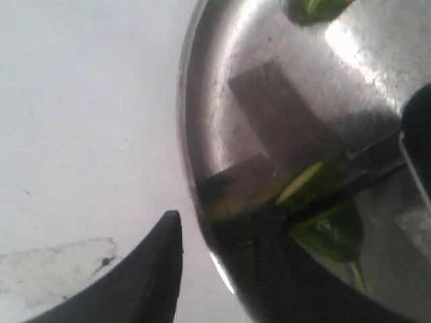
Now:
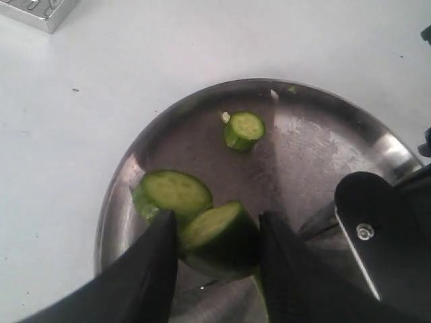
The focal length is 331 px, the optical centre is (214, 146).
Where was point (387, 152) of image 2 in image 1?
out of view
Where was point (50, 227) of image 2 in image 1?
[52, 100]
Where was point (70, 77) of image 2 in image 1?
out of view
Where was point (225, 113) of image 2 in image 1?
out of view
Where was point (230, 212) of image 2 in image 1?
moved
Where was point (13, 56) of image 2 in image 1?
out of view
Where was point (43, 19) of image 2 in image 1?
out of view
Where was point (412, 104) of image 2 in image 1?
out of view
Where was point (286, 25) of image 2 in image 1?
out of view
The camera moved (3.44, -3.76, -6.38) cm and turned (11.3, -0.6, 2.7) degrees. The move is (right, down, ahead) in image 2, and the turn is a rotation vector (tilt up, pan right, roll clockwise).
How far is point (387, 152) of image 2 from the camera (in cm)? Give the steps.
Same point in image 1: out of view, so can't triangulate
Estimated depth ≈ 28.8 cm
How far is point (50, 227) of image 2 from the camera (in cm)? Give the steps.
Same point in image 1: (52, 100)
Lens distortion: small
With the camera's turn undone = (52, 100) rotated by (-11.3, 0.6, -2.7) degrees = (57, 173)
Parallax in y = 173 - 227 = -54 px
Pixels from centre = 173 - 146 = 27 px
Depth = (focal length × move down - pixels from centre × move ahead) / parallax = (331 × (-3.76) - 27 × (-6.38)) / (-54) = (-1244.56 - (-172.26)) / (-54) = -1072.3 / (-54) = 19.9 cm
